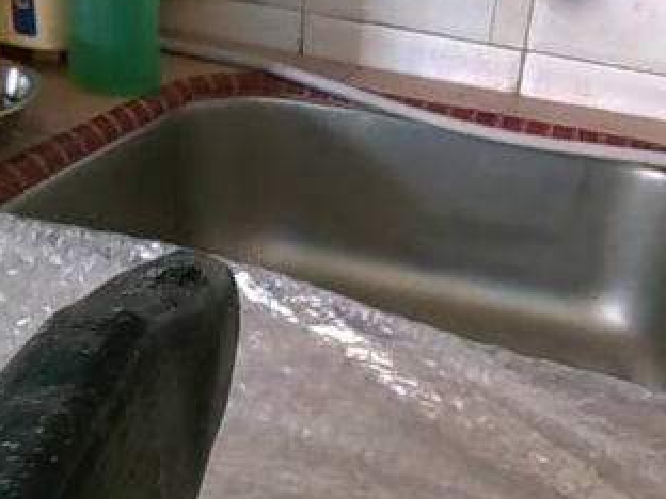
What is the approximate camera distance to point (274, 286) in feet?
1.119

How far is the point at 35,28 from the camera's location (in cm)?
61.7

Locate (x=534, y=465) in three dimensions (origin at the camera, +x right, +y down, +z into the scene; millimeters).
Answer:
(65, 69, 268)

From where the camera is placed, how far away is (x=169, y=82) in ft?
2.133

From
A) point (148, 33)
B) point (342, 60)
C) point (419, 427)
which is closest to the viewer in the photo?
point (419, 427)

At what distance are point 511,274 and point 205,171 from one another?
0.829 ft

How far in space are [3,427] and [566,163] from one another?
0.588 m

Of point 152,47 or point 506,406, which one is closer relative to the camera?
point 506,406

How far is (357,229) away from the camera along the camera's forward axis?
2.298ft

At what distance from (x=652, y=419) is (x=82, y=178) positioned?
0.380 m

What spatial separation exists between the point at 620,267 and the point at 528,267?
0.239ft

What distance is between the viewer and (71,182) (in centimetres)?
53.1

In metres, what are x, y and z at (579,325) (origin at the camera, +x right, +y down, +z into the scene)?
(0.193, 0.059, 0.649)

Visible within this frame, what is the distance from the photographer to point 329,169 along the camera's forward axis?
0.687m

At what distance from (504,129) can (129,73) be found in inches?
10.70

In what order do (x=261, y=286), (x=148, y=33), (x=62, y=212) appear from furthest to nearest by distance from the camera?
(x=148, y=33) > (x=62, y=212) > (x=261, y=286)

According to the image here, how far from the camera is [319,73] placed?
0.712m

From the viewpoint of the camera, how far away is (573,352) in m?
0.632

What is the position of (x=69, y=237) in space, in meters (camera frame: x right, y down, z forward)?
(-0.109, -0.005, 0.371)

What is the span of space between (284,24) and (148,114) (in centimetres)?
19.2

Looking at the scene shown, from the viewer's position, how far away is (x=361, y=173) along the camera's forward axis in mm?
680

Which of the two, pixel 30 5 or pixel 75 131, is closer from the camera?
pixel 75 131
